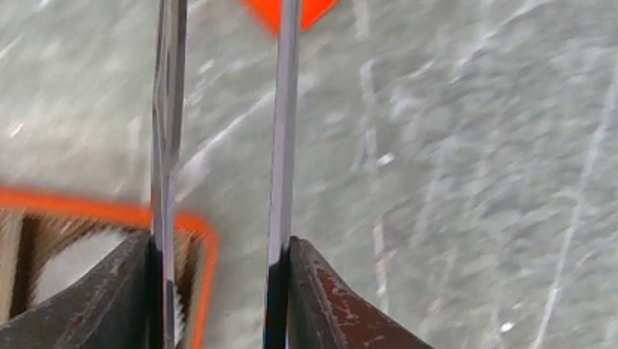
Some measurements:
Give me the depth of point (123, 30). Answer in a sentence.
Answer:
I'd estimate 14.9 inches.
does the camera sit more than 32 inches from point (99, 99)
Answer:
Nope
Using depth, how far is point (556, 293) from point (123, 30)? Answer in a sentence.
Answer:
It comes to 13.1 inches.
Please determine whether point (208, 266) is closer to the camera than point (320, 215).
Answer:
Yep
